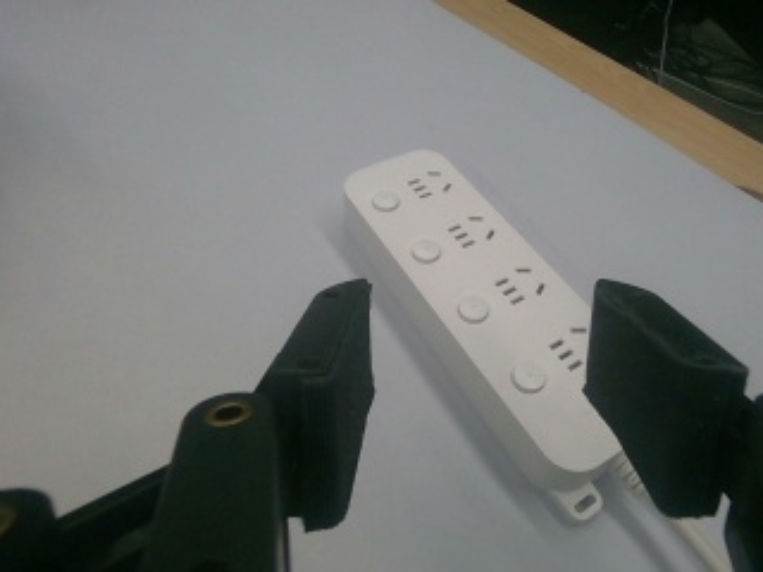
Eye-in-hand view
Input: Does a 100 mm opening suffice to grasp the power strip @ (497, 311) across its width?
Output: yes
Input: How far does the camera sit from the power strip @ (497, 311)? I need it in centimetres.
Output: It's 24.5 cm away.
